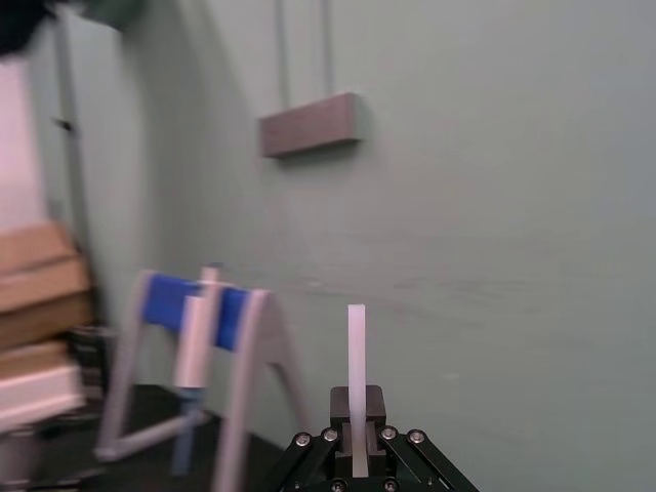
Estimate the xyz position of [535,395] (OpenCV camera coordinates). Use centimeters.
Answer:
(31.4, 22.1, 61.9)

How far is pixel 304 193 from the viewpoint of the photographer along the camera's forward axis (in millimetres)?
893

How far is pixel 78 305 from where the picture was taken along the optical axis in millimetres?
1669

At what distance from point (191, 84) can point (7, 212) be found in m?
1.704

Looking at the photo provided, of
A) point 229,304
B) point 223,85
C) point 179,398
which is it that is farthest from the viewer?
point 223,85

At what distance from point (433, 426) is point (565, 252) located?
0.395m

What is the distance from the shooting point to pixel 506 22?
0.589 metres

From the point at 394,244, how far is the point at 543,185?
273 mm

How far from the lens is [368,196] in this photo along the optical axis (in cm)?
78.4

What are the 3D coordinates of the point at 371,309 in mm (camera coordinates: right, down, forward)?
(79, 113, 809)

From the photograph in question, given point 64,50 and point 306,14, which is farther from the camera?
point 64,50

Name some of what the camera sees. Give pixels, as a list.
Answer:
- rod (357, 349)

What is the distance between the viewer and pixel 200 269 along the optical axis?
1.211 metres

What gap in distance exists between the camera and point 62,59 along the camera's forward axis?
66.36 inches

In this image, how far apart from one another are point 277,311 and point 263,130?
0.577 metres

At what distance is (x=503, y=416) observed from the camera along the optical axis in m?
0.656

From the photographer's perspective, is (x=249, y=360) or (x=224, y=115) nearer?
(x=249, y=360)

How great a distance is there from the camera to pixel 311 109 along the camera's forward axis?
0.806 metres
